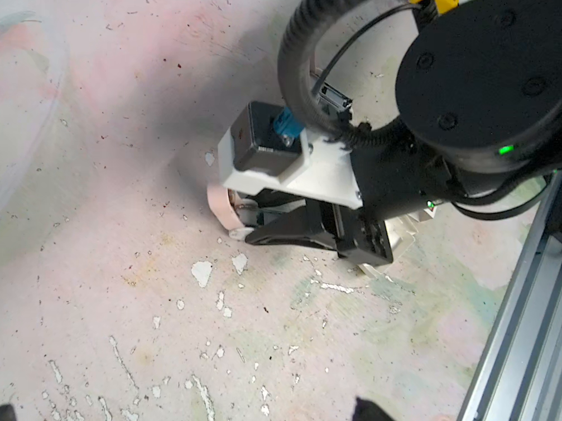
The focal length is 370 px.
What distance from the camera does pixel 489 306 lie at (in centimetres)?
43.5

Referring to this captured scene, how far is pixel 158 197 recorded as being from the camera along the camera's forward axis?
1.037 ft

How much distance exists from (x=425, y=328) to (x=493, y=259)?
0.363ft

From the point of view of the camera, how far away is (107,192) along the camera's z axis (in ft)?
0.973

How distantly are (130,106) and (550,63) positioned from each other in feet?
0.941

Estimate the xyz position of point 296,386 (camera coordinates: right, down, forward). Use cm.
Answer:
(0.7, 13.6, 33.0)

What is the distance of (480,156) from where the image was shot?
17.3 centimetres

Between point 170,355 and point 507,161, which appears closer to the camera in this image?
point 507,161

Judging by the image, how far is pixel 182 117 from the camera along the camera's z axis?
1.138 ft

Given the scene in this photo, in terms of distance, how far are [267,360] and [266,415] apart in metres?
0.038

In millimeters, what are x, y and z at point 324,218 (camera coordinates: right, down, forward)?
(25, 6, 279)

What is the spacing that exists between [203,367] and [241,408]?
0.138ft

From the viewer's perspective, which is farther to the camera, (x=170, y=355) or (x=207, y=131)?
(x=207, y=131)

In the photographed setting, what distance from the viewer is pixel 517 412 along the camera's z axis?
413 mm

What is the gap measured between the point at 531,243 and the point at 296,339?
28.9cm

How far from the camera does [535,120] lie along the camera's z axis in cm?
16.2

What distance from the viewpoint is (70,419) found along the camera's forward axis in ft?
0.803

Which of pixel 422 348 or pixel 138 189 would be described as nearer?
pixel 138 189

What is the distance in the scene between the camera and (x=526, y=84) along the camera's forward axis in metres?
0.165

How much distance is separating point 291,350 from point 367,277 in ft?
0.334

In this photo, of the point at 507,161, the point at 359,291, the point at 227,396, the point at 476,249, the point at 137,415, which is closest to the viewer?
the point at 507,161

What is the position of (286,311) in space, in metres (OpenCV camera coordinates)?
(-0.001, 0.083, 0.343)

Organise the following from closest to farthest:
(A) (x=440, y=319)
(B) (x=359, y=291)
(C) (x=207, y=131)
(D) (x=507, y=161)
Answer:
(D) (x=507, y=161) < (C) (x=207, y=131) < (B) (x=359, y=291) < (A) (x=440, y=319)
